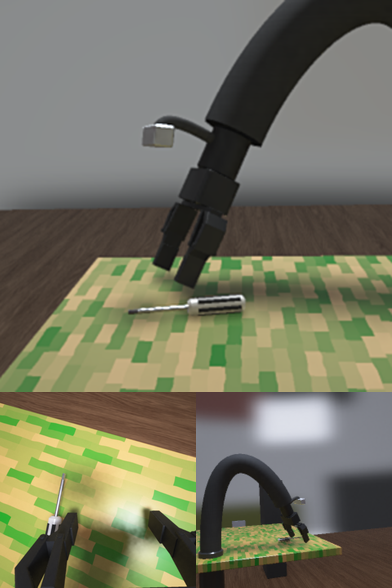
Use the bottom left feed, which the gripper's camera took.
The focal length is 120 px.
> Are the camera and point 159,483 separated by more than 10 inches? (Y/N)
N
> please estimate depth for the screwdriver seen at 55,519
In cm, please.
15.6
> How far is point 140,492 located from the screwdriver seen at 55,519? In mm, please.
125
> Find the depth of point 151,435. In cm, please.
102.1
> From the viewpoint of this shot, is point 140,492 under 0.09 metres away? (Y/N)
N
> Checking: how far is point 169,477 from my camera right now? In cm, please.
16.8
